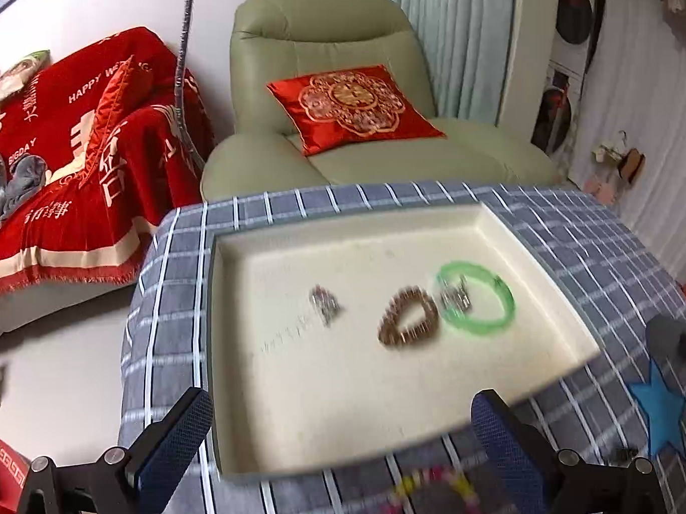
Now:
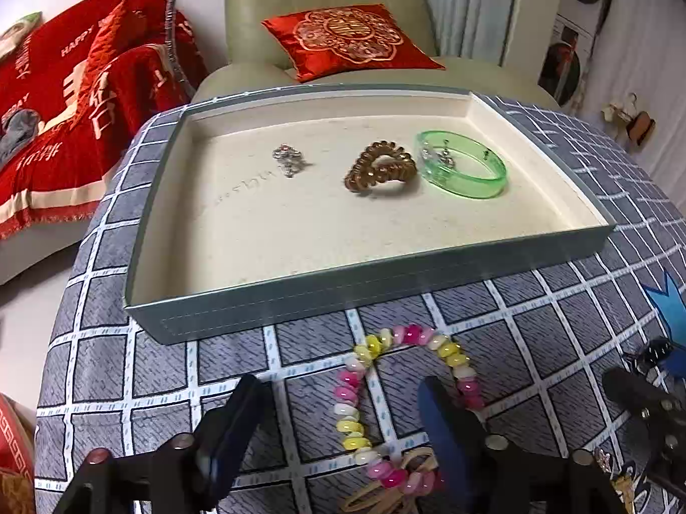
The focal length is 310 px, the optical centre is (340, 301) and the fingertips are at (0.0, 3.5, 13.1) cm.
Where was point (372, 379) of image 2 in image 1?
[408, 509]
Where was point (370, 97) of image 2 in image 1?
[389, 219]
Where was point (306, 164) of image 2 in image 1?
[340, 309]
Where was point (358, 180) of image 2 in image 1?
[391, 338]
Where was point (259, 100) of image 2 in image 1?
[286, 226]
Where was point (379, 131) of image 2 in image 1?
[401, 261]
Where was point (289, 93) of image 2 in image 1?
[316, 221]
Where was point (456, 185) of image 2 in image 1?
[472, 326]
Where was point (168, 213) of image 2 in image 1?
[222, 365]
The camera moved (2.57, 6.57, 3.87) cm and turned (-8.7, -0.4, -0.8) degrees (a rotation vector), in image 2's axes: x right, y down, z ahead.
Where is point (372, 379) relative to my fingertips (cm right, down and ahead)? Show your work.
Match in image 1: (408, 509)
Lens distortion: too large to triangulate
Estimated depth: about 12.7 cm
Right of the camera = (x - centre x) * depth / focal length = (372 - 340) * 12.7 / 310 = 1.3 cm
Down from the camera = (y - centre y) * depth / focal length = (379 - 301) * 12.7 / 310 = 3.2 cm
Offset = (right, down, depth) - fingertips = (1.3, 3.2, 12.7) - (0.0, 3.5, 13.1) = (1.3, -0.3, -0.4) cm
If I closed now, would that point be between the fingertips? yes
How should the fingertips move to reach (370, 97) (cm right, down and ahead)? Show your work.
Match in image 1: (389, 219)
Lens distortion: too large to triangulate
Estimated depth: about 24.3 cm
Right of the camera: about 2.8 cm
Down from the camera: about -19.1 cm
Offset = (right, down, depth) - fingertips = (2.8, -19.1, 24.3) - (0.0, 3.5, 13.1) = (2.8, -22.6, 11.2) cm
If I closed now, would that point be between the fingertips? no
